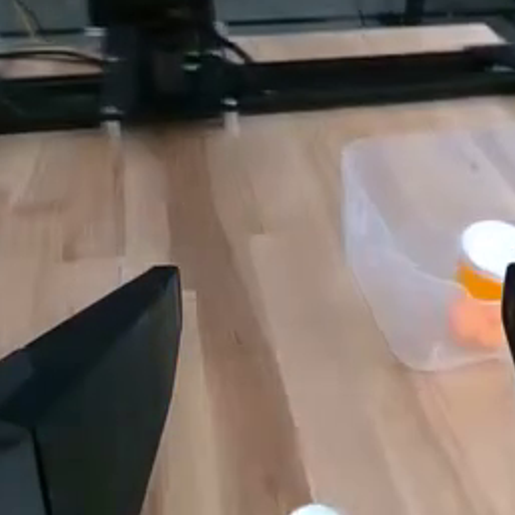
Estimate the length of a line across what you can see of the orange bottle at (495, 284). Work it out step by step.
True size ≈ 7.2 cm
Edge pixels: (484, 347), (506, 222)
Apparent size = √((506 − 484)² + (347 − 222)²) = 127 px
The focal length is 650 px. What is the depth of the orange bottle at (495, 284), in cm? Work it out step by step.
Depth = focal length × true size / apparent size = 650 × 7.2 / 127 = 36.9 cm
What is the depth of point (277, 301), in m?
0.416
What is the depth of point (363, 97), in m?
0.626
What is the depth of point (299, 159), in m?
0.551
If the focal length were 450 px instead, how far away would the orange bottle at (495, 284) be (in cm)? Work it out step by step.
Depth = focal length × true size / apparent size = 450 × 7.2 / 127 = 25.5 cm
